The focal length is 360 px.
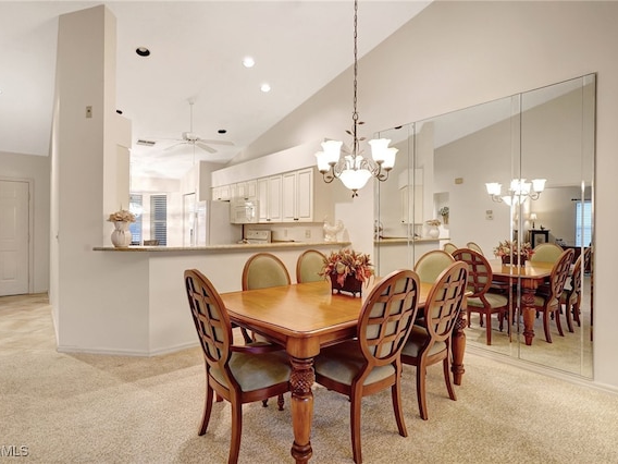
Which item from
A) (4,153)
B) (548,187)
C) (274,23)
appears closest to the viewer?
(548,187)

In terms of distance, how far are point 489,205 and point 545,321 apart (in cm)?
113

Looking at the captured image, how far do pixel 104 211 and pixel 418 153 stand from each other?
3.26 m

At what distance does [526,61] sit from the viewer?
121 inches

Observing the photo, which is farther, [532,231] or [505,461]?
[532,231]

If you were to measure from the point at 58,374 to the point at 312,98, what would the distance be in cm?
439

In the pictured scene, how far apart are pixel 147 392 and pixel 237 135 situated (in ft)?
15.3

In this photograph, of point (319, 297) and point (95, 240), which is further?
point (95, 240)

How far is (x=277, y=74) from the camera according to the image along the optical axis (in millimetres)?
4559

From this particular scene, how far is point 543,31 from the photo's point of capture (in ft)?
9.68

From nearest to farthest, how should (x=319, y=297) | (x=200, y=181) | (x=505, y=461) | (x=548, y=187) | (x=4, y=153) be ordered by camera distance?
1. (x=505, y=461)
2. (x=319, y=297)
3. (x=548, y=187)
4. (x=4, y=153)
5. (x=200, y=181)

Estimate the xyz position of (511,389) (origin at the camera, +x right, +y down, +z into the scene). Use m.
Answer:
(1.52, 1.18, 2.70)

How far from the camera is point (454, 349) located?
2712mm

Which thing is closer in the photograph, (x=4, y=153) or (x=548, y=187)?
(x=548, y=187)

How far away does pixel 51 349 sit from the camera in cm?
339

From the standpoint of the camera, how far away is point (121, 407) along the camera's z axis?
231 cm

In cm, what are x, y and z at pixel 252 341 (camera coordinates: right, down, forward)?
(-42, 82, 267)

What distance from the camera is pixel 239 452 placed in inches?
74.7

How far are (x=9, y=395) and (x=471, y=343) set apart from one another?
12.7ft

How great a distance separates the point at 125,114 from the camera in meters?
5.09

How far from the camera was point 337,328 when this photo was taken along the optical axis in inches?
70.9

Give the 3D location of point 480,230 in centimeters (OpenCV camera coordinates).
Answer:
(167, -2, 353)

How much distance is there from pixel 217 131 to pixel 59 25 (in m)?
2.73
